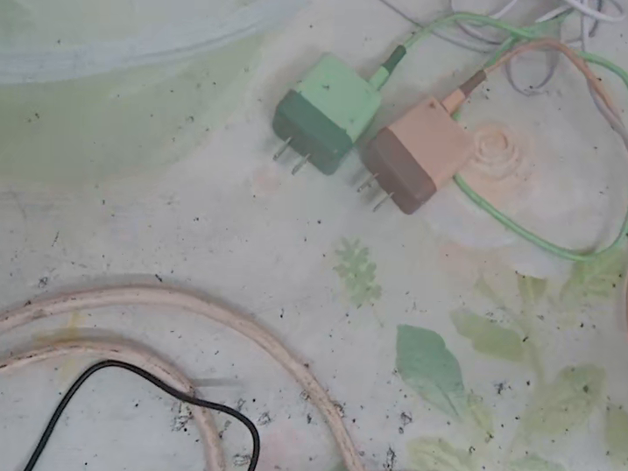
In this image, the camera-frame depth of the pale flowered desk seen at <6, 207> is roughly 27.8 cm.
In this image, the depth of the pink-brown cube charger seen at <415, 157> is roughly 30.4 cm.
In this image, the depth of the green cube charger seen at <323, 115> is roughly 29.9 cm.
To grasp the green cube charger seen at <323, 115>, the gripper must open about 4.0 cm.
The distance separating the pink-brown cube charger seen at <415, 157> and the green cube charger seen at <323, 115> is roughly 5.1 cm.
